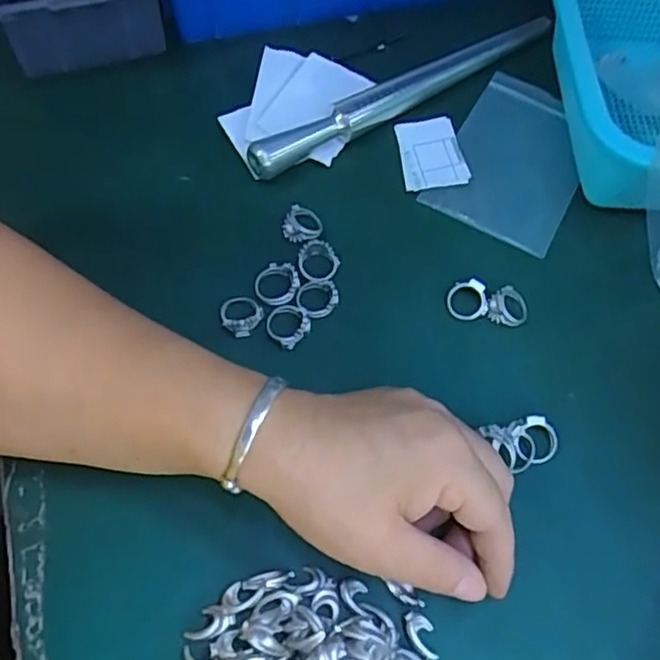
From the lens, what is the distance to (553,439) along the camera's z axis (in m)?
0.310

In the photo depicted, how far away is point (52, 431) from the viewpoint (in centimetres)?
26.5

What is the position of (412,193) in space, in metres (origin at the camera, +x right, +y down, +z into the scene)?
(0.048, -0.080, 0.376)

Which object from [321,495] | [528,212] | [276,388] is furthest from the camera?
[528,212]

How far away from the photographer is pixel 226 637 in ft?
0.875

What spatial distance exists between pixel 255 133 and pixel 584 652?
31.8 cm

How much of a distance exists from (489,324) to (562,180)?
111 millimetres

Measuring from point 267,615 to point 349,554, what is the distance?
5.4 centimetres

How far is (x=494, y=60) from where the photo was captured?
41.8 centimetres

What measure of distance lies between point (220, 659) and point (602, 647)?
163mm

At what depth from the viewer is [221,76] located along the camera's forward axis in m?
0.429

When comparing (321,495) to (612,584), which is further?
(612,584)

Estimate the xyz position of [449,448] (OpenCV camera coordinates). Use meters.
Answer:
(0.045, 0.045, 0.244)

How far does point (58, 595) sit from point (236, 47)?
33.4 centimetres

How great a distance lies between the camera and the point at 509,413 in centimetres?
31.4

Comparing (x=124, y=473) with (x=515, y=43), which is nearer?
(x=124, y=473)

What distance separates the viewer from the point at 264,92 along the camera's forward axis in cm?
39.2

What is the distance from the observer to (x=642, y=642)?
278 millimetres

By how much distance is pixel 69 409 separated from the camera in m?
0.257

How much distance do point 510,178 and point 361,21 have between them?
0.159m

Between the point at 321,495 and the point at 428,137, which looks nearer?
the point at 321,495

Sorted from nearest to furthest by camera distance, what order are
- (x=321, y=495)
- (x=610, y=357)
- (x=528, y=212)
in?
(x=321, y=495), (x=610, y=357), (x=528, y=212)

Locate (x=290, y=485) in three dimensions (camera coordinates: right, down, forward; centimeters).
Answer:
(-1.5, 5.9, 24.2)
